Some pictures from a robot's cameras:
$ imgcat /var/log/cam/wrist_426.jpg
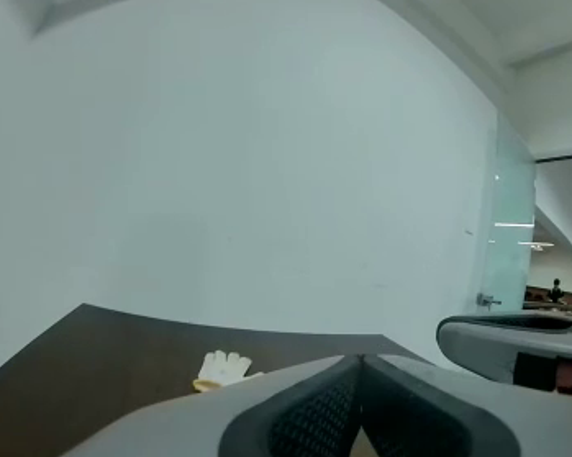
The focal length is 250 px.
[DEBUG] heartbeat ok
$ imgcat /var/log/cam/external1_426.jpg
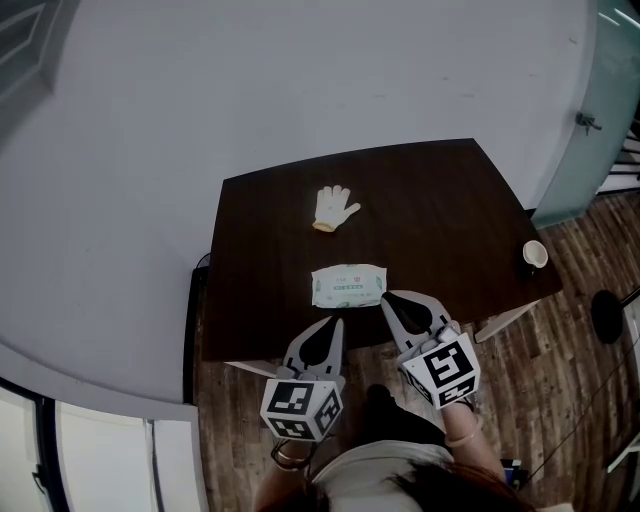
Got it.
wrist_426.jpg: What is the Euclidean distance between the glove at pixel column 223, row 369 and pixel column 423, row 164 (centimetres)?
about 127.5 centimetres
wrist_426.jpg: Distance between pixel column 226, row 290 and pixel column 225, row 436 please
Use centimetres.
about 88.2 centimetres
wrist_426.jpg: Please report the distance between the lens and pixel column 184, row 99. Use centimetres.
about 84.5 centimetres
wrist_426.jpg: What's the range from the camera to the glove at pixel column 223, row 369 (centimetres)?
about 58.1 centimetres
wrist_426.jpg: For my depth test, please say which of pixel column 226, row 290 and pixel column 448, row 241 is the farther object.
pixel column 448, row 241
